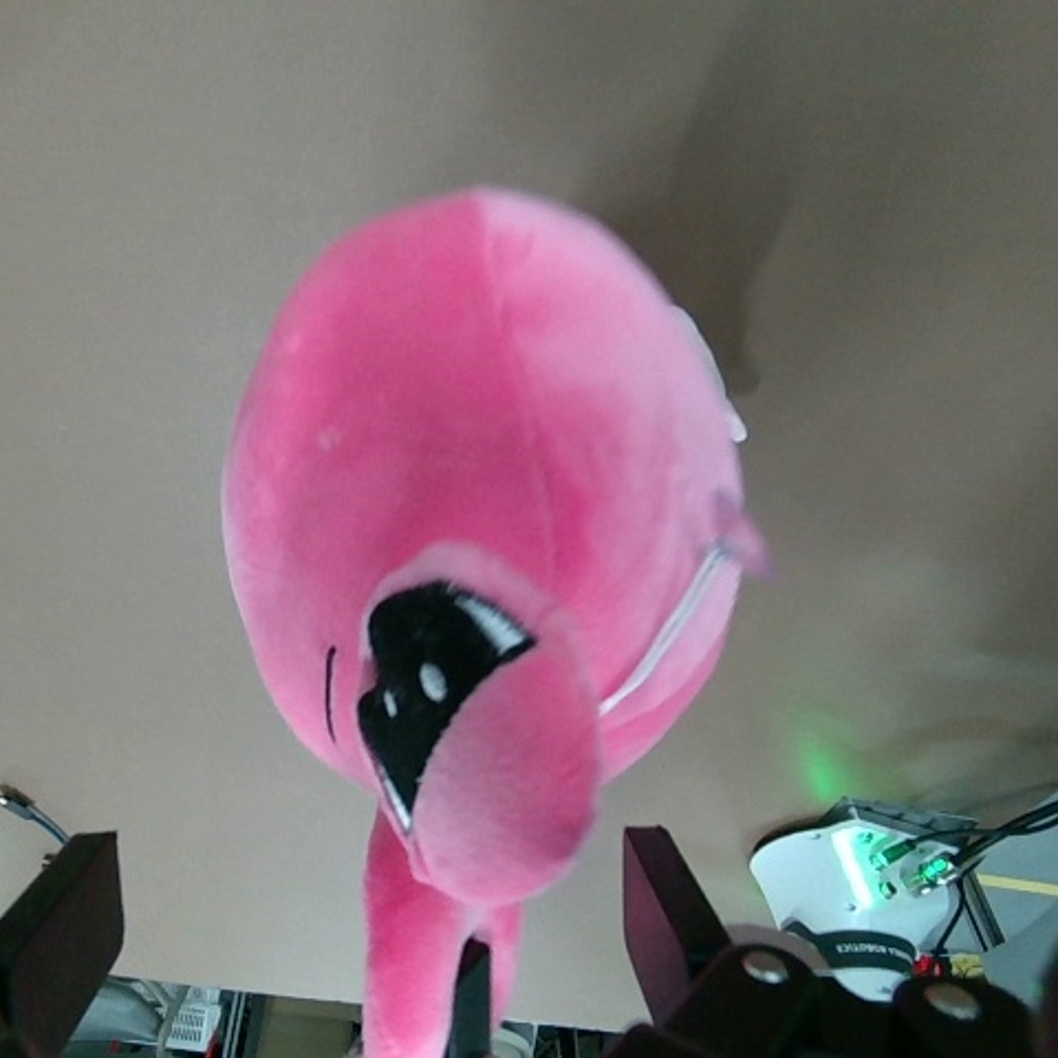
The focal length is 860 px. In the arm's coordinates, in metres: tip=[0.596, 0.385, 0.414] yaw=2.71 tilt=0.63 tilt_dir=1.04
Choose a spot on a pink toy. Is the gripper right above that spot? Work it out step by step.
Pink toy: pixel (483, 527)
Spot straight below the gripper: (385, 733)
Offset right in the picture: about 0.019 m
Offset up in the picture: about 0.020 m
Picture right, in the arm's axes = (cos(yaw), sin(yaw)) = (cos(2.71), sin(2.71)) = (-0.908, 0.418)
Picture up, in the arm's axes = (-sin(yaw), cos(yaw)) = (-0.418, -0.908)
Move = offset right * picture right + offset up * picture up = 0.019 * (-0.908, 0.418) + 0.020 * (-0.418, -0.908) = (-0.026, -0.010) m
New position = tip + move = (0.596, 0.385) + (-0.026, -0.010) = (0.570, 0.375) m
Length of the move = sqrt((-0.026)^2 + (-0.010)^2) = 0.028 m
Lined up (within 0.02 m)? 0.028 >= 0.02, so no
